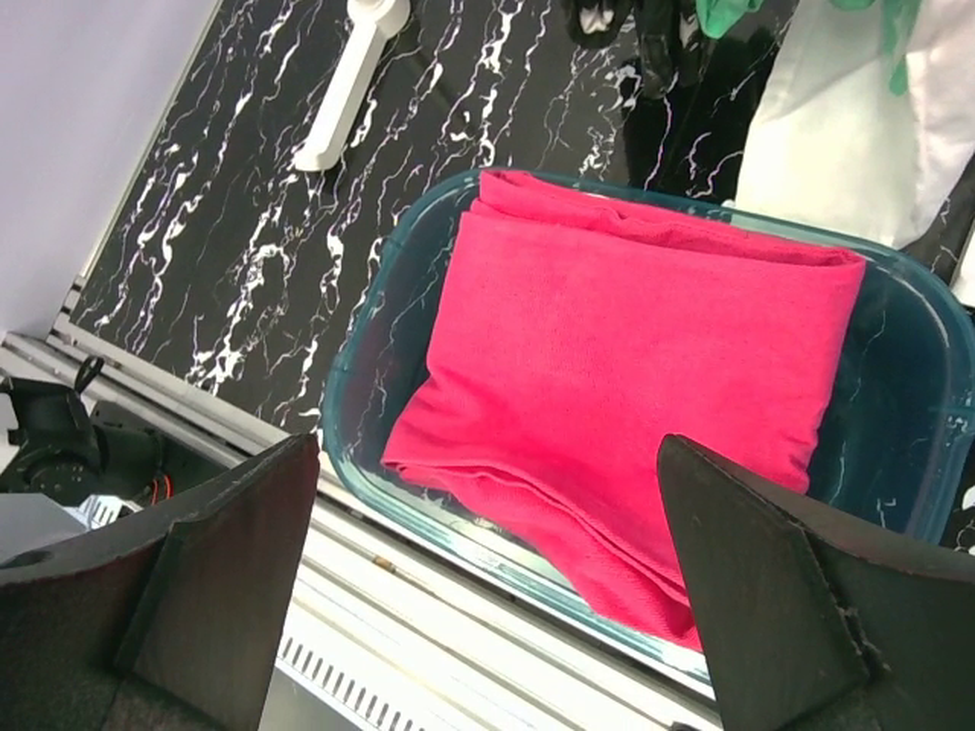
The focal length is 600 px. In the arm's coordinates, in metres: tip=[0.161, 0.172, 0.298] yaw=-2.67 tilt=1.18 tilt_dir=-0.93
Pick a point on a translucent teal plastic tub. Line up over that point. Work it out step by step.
Translucent teal plastic tub: pixel (895, 433)
Where the gripper would land: (636, 501)
Gap right in the picture: about 0.148 m
Gap up in the picture: about 0.037 m
Picture right, in the arm's axes = (cos(yaw), sin(yaw)) = (cos(-2.67), sin(-2.67)) = (-0.891, -0.454)
Picture up, in the arm's axes = (-sin(yaw), cos(yaw)) = (0.454, -0.891)
Move = gap right * picture right + gap up * picture up = 0.148 * (-0.891, -0.454) + 0.037 * (0.454, -0.891) = (-0.115, -0.100) m
New position = tip + move = (0.161, 0.172) + (-0.115, -0.100) = (0.046, 0.072) m
Distance to move = sqrt((-0.115)^2 + (-0.100)^2) = 0.152 m
Lined up before moving (within 0.02 m)? 0.152 >= 0.02, so no
